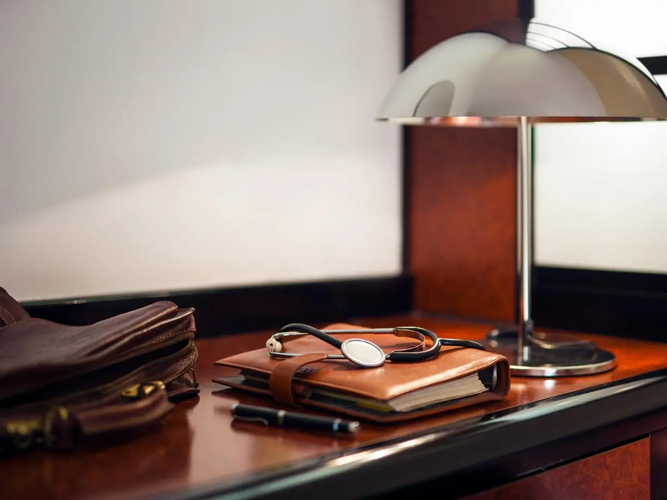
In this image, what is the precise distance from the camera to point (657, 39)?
4.45ft

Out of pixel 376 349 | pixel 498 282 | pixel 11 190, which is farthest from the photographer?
pixel 498 282

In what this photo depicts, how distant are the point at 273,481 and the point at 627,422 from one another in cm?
54

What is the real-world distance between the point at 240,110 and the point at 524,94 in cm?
63

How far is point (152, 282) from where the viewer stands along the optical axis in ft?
4.53

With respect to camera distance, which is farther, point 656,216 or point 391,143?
point 391,143

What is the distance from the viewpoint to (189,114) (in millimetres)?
1409

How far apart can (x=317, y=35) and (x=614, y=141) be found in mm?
621

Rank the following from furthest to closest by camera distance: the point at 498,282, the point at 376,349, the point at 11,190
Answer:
the point at 498,282 > the point at 11,190 > the point at 376,349

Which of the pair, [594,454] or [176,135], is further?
[176,135]

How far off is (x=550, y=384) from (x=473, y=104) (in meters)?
0.39

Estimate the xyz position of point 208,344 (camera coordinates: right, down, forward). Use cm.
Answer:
(-22, 17, 136)

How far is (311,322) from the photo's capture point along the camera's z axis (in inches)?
61.9

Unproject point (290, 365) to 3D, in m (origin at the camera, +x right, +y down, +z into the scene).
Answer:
(-0.05, 0.14, 0.91)

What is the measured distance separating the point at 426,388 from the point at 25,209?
0.73m

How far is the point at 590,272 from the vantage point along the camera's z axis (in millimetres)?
1480

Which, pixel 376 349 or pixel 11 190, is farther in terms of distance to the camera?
pixel 11 190

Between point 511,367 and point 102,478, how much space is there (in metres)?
0.61

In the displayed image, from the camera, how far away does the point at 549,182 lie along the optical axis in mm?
1540

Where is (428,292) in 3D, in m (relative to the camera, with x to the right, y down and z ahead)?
(0.21, 0.10, 1.72)

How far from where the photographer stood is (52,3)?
1.24m

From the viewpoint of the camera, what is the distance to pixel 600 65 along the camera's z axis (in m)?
1.04

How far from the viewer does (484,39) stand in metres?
1.10
